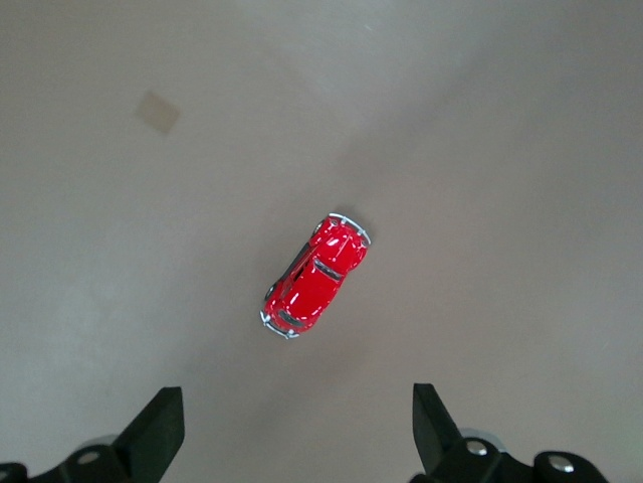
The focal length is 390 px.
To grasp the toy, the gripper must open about 0.046 m.
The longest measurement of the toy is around 0.120 m.
